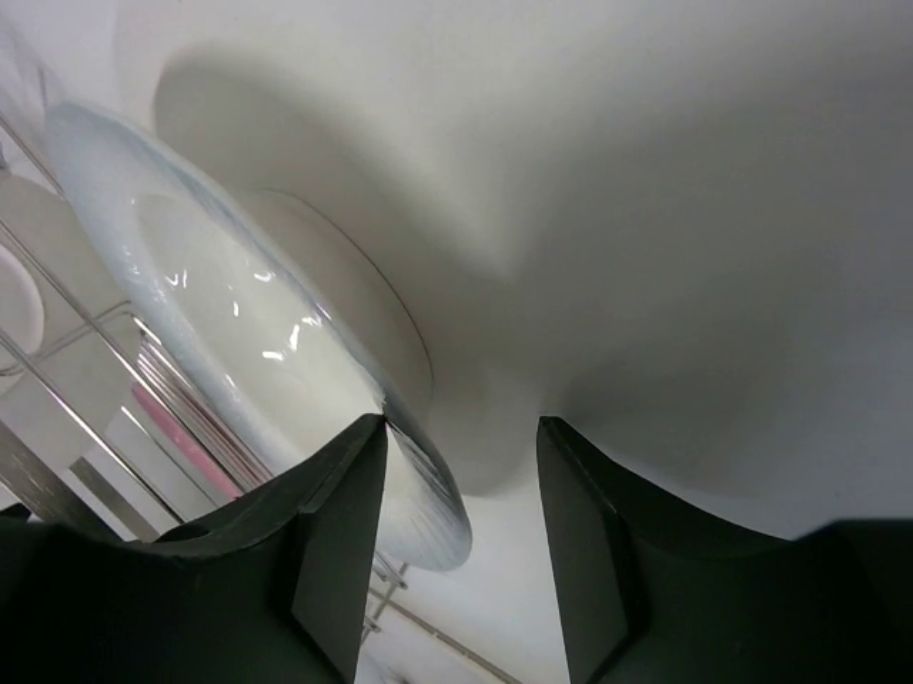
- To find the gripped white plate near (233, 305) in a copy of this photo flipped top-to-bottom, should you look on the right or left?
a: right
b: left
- b
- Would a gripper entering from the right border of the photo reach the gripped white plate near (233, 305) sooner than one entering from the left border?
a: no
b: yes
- a
